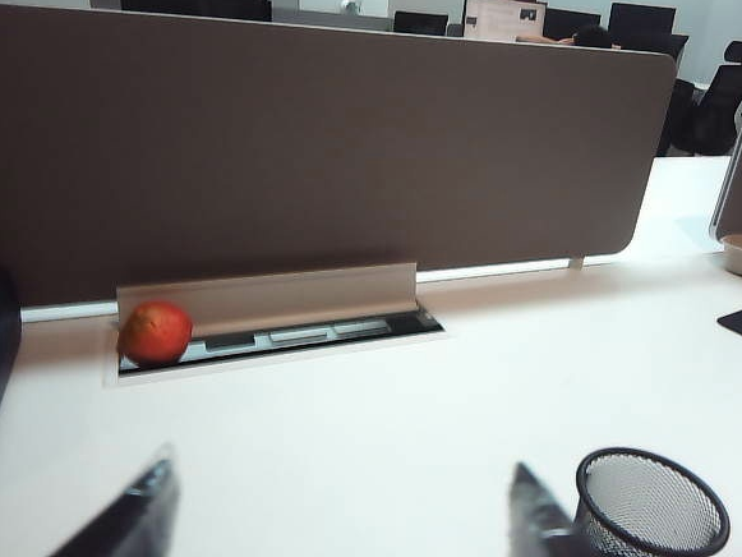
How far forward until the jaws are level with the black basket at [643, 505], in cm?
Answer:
about 20.1 centimetres
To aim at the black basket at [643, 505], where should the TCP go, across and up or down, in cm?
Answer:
17.5 centimetres to the right / 26.5 centimetres down
